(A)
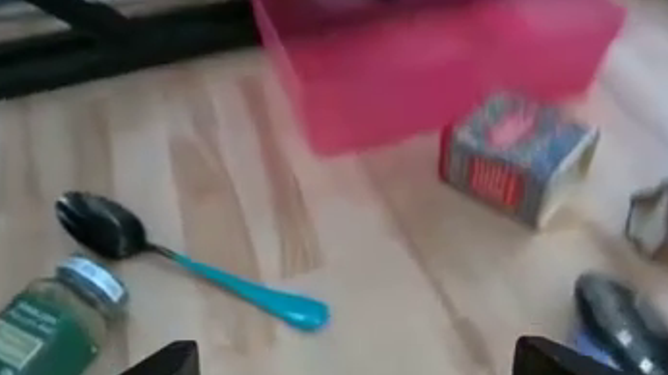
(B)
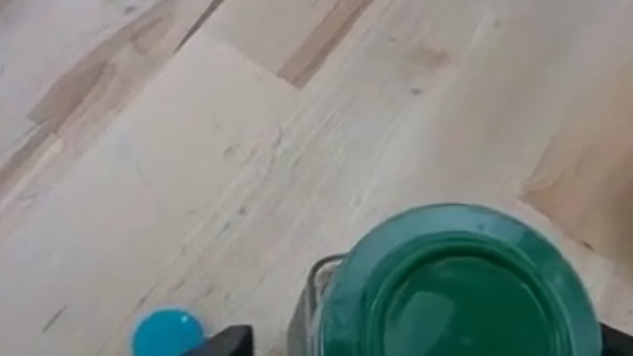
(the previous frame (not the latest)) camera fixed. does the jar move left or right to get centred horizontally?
right
